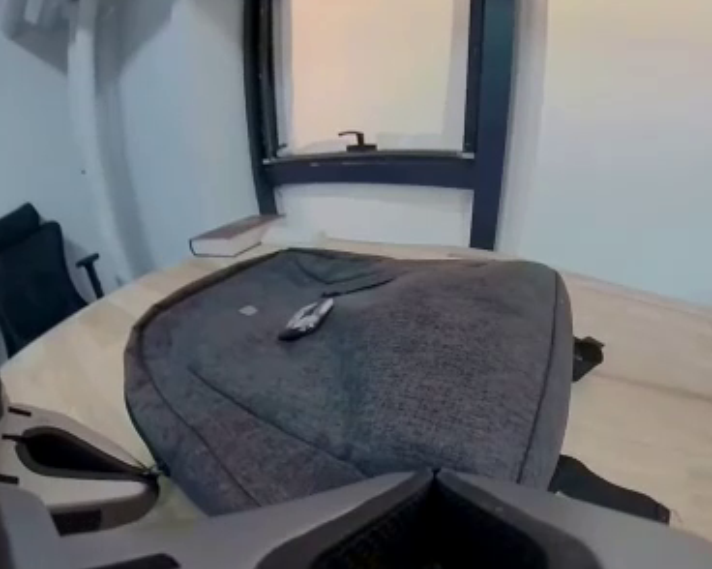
The camera depth at pixel 635,268 is 23.1 inches.
The z-distance from the camera to pixel 420,204 is 36.2 inches.
The depth of pixel 401,149 is 35.8 inches.
Judging by eye, pixel 370,496 is 3.2 inches from the camera.
The distance from the camera to pixel 682,316 comes out to 11.0 inches.
Pixel 654,386 appears at a camera distance of 7.3 inches.
Looking through the camera, pixel 654,364 is about 8.3 inches away.
